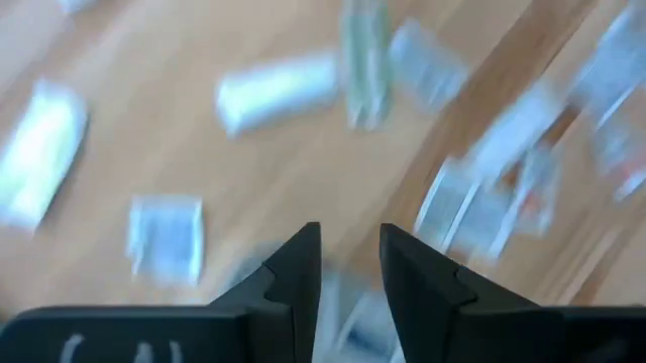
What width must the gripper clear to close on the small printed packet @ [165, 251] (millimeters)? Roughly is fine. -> 50 millimeters
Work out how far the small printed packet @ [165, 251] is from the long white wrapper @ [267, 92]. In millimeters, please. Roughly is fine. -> 134 millimeters
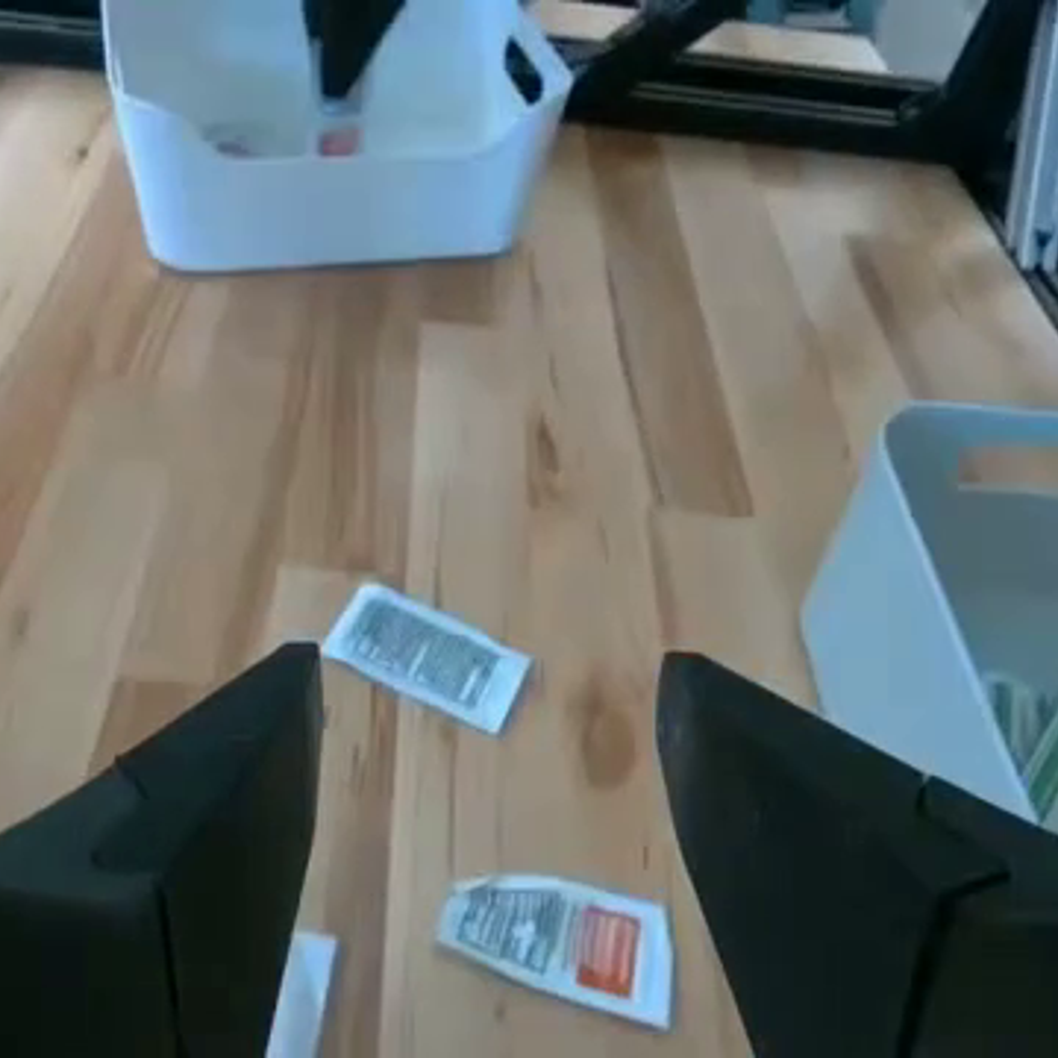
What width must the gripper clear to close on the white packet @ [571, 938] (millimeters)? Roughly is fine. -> 29 millimeters
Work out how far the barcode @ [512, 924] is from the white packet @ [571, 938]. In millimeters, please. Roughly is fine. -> 16 millimeters
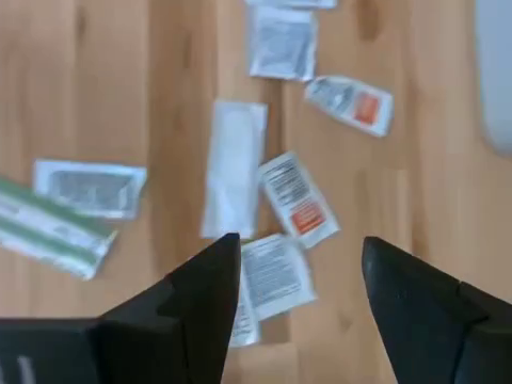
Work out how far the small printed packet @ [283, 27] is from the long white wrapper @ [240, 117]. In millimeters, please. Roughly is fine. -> 71 millimeters
